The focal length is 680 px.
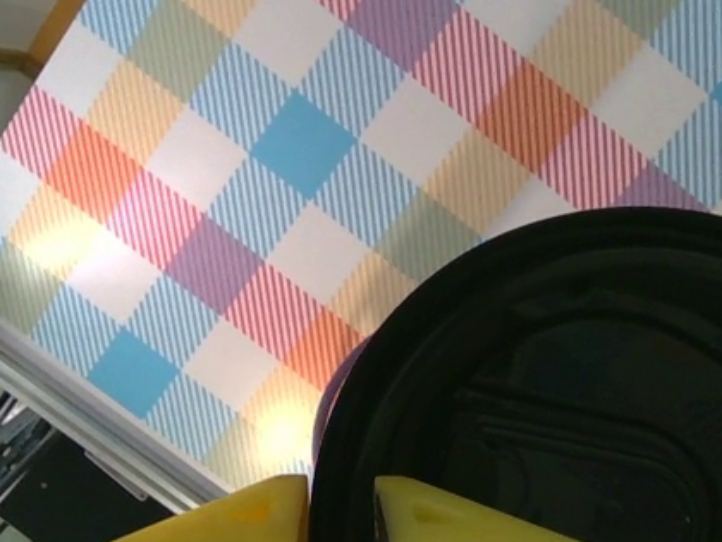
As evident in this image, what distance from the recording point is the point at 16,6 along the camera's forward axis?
2.563 meters

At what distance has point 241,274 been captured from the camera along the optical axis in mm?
789

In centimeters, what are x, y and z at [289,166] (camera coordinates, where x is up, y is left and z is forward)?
(11.8, 8.1, 75.6)

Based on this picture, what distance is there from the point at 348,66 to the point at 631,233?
67.3cm

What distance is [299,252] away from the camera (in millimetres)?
779

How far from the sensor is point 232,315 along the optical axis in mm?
801

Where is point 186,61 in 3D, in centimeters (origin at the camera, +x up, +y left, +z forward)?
(23.3, 19.3, 73.4)

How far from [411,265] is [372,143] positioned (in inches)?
5.71

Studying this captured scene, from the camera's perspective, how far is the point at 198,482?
0.854m

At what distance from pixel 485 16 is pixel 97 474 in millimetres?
778

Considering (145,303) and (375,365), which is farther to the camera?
(145,303)

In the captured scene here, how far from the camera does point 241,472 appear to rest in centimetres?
84.6

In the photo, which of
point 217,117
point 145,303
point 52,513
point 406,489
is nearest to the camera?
point 406,489

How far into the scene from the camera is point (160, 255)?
2.586 feet

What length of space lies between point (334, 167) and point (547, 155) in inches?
9.16

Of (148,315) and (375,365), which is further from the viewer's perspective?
(148,315)

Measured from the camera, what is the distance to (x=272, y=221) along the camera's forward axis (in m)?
0.772

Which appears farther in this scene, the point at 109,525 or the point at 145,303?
the point at 109,525

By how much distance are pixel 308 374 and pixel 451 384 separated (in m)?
0.723

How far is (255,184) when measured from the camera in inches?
30.05

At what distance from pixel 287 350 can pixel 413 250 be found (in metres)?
0.191

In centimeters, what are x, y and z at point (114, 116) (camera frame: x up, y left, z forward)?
(17.6, 28.1, 75.2)

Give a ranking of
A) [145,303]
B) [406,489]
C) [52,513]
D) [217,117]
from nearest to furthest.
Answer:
[406,489] → [217,117] → [145,303] → [52,513]
